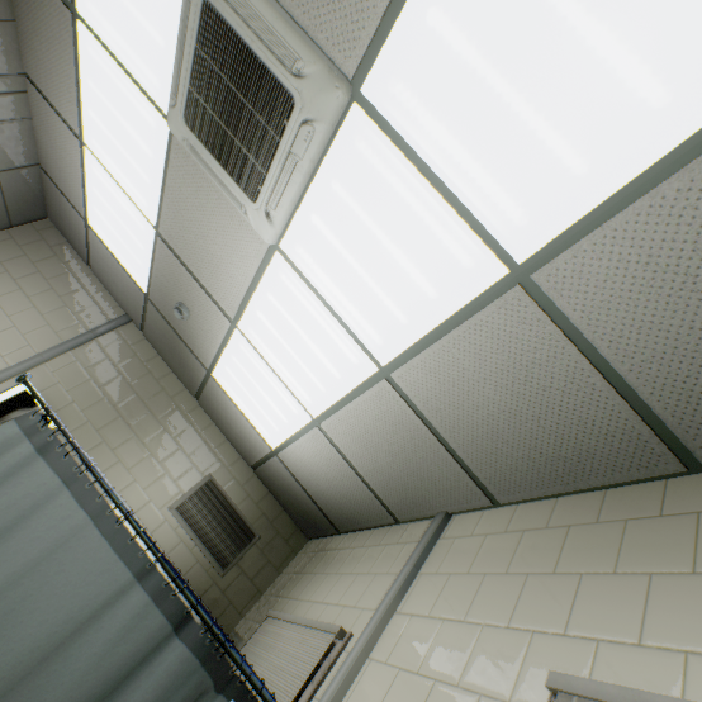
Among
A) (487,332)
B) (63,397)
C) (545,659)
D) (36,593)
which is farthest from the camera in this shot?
(63,397)

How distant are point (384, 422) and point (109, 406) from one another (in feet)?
10.2

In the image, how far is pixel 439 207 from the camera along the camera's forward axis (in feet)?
5.42

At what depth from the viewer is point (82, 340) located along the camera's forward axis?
13.8 ft

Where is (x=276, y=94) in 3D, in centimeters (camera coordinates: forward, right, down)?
(176, -33, -115)

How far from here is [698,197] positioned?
3.84 ft

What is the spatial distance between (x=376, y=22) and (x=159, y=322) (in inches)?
138

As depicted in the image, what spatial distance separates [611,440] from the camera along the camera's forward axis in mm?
1721

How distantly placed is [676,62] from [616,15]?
0.20m

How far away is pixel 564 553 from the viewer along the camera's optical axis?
1.73m

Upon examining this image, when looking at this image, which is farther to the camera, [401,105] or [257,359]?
[257,359]

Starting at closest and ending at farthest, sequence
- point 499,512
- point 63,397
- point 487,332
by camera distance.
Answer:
point 487,332
point 499,512
point 63,397

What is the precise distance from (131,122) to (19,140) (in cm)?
197

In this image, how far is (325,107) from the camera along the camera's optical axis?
166cm

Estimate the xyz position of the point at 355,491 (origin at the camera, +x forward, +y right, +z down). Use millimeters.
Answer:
(3299, 30, 1117)

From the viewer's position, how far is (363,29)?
1.47 metres

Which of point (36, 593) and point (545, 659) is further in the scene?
point (545, 659)

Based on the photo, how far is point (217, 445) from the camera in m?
4.48

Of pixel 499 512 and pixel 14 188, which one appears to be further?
pixel 14 188

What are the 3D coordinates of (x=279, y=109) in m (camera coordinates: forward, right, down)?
(1.79, -0.33, -1.10)

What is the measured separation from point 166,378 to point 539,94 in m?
4.36

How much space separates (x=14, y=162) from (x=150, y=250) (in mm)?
1884

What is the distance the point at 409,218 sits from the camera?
1758 millimetres
